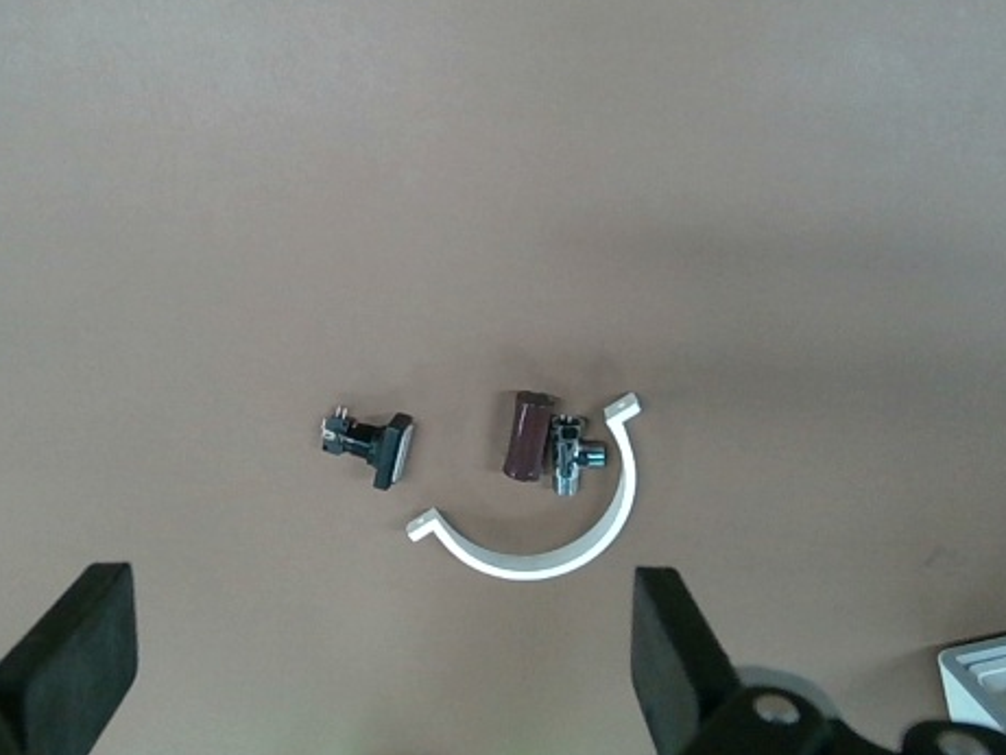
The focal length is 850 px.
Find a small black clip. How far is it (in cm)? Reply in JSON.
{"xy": [372, 439], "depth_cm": 62.8}
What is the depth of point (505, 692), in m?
0.69
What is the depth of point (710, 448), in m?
0.64
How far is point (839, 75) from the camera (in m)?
0.58
